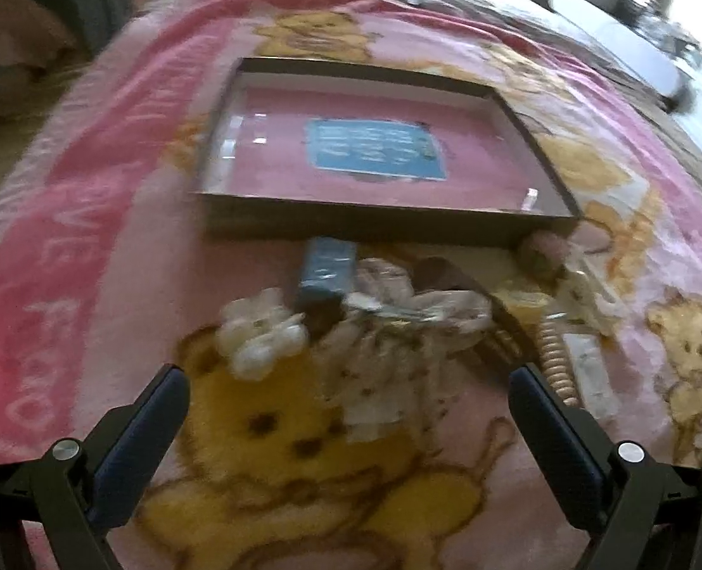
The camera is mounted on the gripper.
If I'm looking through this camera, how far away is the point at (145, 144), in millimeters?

306 mm.

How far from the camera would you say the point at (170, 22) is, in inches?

17.2 in.

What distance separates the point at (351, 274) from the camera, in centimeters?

22.8 cm.

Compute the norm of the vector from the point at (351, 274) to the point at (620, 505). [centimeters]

19.0 cm.

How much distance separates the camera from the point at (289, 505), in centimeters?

16.9 cm.

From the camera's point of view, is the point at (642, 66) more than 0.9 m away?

Yes.

